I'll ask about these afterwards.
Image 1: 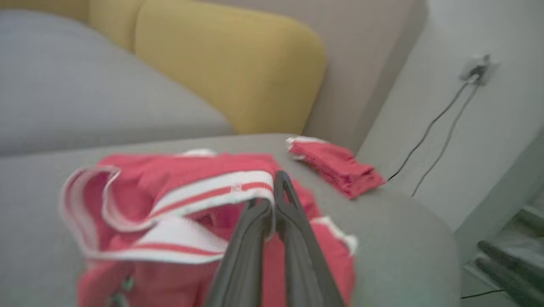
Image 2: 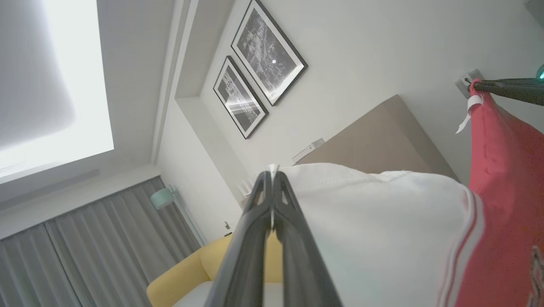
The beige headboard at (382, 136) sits 34.8 in from the camera.
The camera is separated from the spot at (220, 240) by 82.7 in.
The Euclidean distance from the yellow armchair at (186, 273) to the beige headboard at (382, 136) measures 98.3 in.
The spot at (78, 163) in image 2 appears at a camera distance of 96.9 in.
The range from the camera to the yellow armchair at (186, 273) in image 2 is 93.1 in.
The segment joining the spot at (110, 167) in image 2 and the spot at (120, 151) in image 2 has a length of 15.8 in.
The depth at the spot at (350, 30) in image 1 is 28.4 in.
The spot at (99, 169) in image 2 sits 110.5 in from the camera.
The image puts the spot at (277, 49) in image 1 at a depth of 23.3 in.
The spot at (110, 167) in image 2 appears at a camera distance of 114.8 in.
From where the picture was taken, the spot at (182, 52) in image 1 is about 34.1 in away.
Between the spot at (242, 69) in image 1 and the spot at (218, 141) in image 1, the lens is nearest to the spot at (218, 141) in image 1.
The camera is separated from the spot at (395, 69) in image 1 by 30.7 in.
